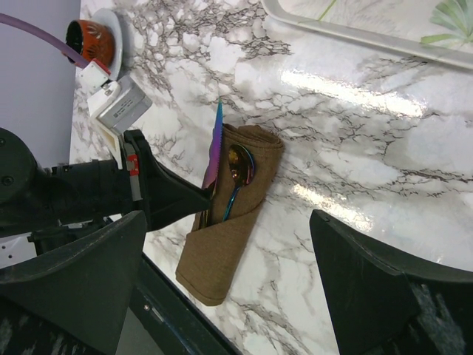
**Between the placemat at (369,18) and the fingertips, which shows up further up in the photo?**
The placemat at (369,18).

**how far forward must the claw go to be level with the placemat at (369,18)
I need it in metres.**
Approx. 0.183 metres.

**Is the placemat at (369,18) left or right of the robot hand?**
Right.

